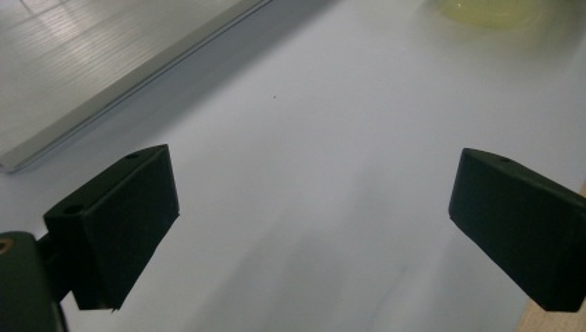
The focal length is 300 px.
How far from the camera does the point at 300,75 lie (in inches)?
7.95

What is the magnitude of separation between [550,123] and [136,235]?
0.704ft

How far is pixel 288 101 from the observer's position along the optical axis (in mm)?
190

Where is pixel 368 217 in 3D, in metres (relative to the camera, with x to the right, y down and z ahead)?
(0.036, 0.025, 0.146)

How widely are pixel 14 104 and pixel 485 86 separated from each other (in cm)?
29.1

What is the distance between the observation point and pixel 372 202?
15.0cm

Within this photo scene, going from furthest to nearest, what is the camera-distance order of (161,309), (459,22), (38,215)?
(459,22)
(38,215)
(161,309)

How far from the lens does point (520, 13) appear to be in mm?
227

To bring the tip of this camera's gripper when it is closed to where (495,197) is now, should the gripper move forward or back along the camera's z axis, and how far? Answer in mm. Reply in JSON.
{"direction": "back", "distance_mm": 34}

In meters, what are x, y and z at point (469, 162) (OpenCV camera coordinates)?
(0.051, -0.001, 0.086)

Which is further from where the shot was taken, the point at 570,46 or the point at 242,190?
the point at 570,46

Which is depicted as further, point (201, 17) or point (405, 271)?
point (201, 17)

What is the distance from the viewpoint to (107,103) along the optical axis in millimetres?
187

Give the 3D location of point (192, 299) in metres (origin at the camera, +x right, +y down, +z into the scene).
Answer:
(-0.044, 0.058, 0.130)

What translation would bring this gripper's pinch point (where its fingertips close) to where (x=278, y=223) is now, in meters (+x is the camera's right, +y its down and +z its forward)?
(-0.017, 0.026, 0.035)

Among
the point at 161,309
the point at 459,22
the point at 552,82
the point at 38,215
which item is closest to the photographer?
the point at 161,309

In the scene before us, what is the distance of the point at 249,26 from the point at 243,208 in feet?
0.505

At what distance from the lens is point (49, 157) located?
6.89 inches

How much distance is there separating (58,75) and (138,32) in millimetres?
59

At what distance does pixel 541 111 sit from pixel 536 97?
0.037 feet

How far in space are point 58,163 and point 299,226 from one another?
5.69 inches

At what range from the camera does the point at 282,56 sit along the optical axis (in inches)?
8.40

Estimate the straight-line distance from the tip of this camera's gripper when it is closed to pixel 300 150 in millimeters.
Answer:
59

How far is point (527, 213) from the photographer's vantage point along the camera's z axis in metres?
0.069

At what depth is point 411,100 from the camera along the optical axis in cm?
18.5

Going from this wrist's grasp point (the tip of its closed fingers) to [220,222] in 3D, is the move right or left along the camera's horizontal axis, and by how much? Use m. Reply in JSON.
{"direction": "left", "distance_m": 0.046}

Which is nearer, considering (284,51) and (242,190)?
(242,190)
